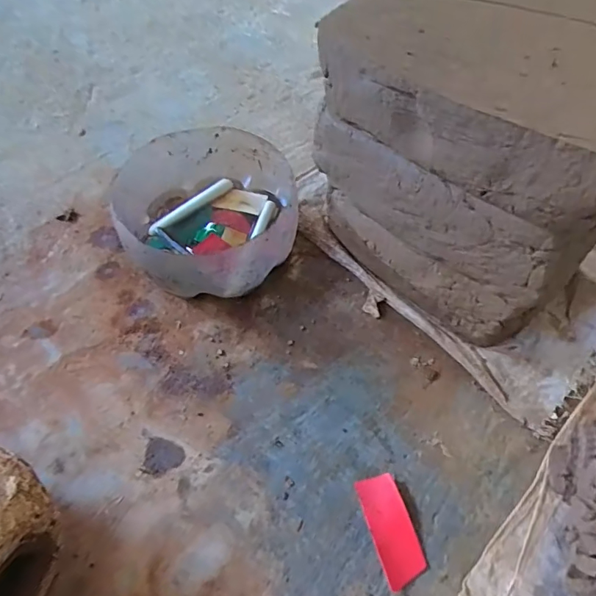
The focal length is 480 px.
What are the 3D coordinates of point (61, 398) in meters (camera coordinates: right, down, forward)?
(-0.290, 0.123, 0.582)

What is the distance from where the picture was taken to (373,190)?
1.710ft

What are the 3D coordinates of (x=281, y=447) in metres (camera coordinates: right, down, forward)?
(-0.020, 0.176, 0.560)

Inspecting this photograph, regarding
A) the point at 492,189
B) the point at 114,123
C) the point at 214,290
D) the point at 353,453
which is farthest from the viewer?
the point at 114,123

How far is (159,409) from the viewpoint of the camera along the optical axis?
0.579 meters

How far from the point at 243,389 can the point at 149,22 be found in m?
0.864

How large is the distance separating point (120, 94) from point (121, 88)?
0.019m

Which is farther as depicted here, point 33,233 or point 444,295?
point 33,233

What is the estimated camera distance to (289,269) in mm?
695

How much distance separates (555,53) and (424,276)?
25.3cm

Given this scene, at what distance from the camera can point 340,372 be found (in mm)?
612

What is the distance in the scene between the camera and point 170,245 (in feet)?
2.232

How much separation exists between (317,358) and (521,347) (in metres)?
0.271

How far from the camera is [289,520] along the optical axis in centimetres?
51.8

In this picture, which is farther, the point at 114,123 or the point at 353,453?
the point at 114,123

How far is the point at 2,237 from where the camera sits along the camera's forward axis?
0.705 m

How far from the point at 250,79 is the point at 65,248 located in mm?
492

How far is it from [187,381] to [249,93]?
588 mm

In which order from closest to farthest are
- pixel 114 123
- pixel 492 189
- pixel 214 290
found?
1. pixel 492 189
2. pixel 214 290
3. pixel 114 123

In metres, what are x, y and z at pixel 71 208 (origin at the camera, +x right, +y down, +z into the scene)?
(-0.354, -0.140, 0.746)

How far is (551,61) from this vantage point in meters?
0.397

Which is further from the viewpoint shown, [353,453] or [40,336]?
[40,336]

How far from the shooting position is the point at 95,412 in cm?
57.2
